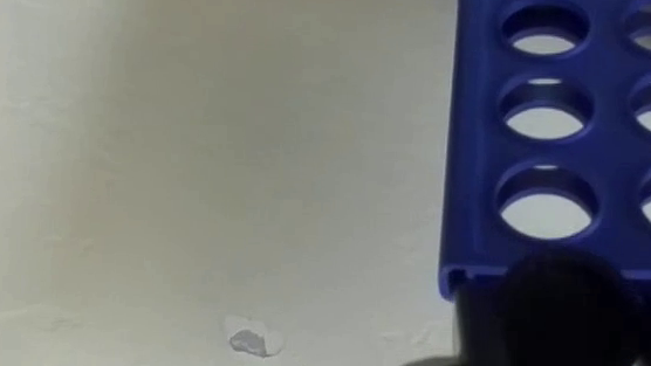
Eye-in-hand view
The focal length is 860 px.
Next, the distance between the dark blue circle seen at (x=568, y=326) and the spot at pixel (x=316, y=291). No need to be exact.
~16 cm
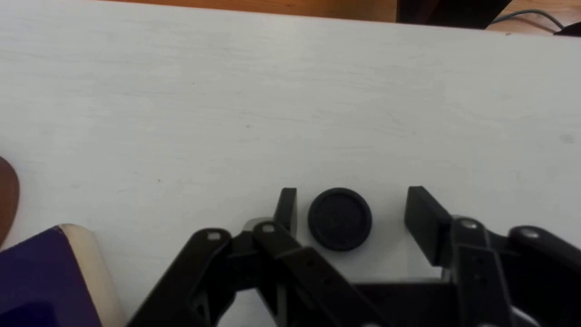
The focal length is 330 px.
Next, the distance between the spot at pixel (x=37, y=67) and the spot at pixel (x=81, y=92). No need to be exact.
~3 cm
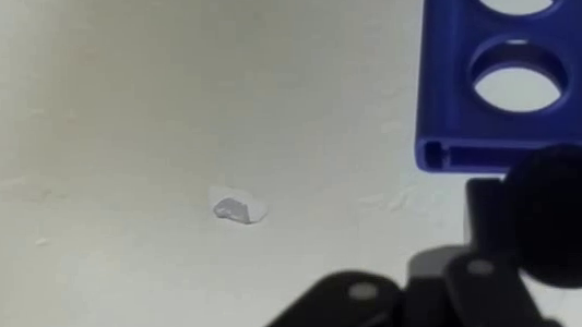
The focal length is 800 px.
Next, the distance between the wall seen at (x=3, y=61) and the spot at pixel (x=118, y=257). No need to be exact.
~8 cm
